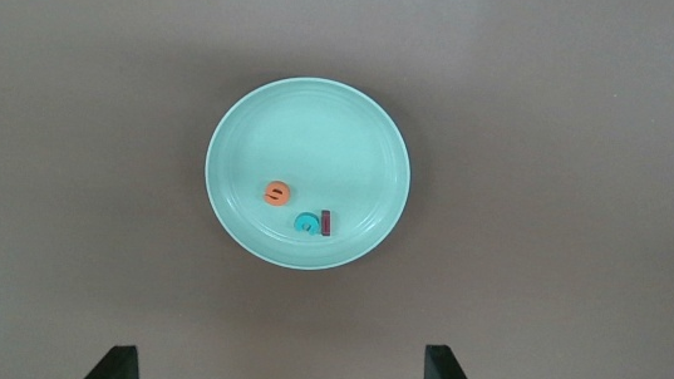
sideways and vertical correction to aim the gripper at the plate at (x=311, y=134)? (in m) Right by 0.008 m and up by 0.071 m
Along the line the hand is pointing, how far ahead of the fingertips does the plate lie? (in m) 0.322 m
